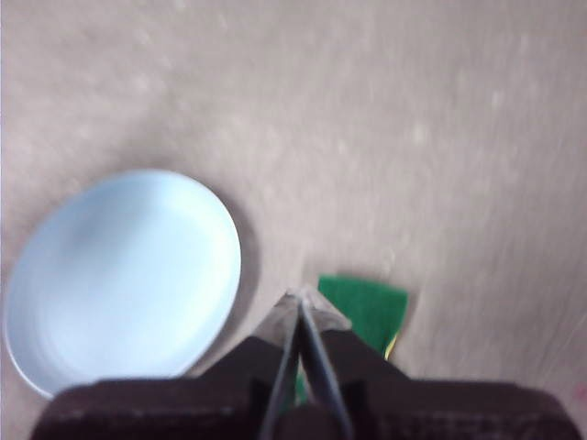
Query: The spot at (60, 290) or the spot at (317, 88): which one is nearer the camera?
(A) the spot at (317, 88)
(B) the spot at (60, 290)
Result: B
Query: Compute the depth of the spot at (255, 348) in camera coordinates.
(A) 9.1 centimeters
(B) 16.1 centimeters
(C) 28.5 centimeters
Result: A
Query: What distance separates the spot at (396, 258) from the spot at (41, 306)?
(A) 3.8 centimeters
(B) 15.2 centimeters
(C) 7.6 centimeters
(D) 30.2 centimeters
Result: D
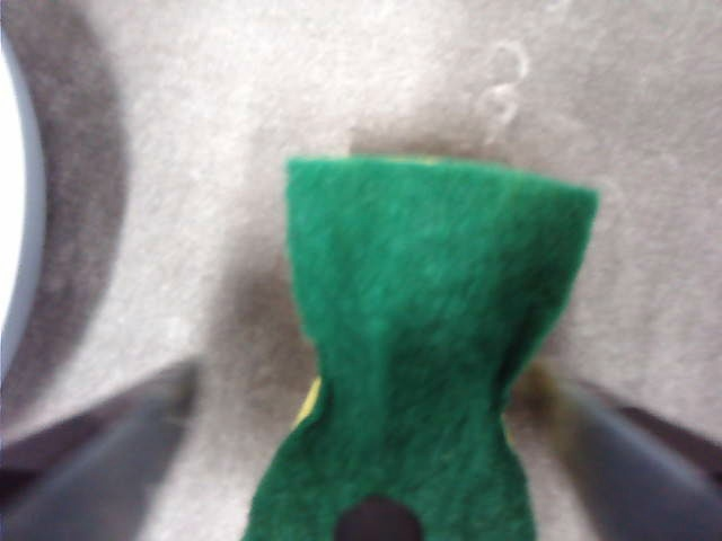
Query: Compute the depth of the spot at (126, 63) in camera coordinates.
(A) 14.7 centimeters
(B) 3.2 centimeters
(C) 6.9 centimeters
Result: A
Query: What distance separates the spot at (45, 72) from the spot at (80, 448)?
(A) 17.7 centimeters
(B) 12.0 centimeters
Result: B
